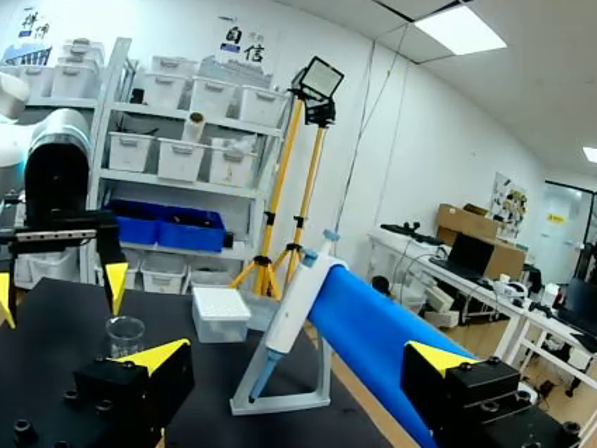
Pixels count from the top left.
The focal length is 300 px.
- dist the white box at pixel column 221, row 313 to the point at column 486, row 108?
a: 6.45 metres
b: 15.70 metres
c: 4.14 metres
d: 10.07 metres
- c
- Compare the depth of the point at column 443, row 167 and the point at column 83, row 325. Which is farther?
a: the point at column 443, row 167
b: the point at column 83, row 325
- a
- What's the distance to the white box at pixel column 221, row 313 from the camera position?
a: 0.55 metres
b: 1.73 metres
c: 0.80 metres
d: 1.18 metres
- a
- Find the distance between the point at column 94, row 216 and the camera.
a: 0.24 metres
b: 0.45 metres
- a
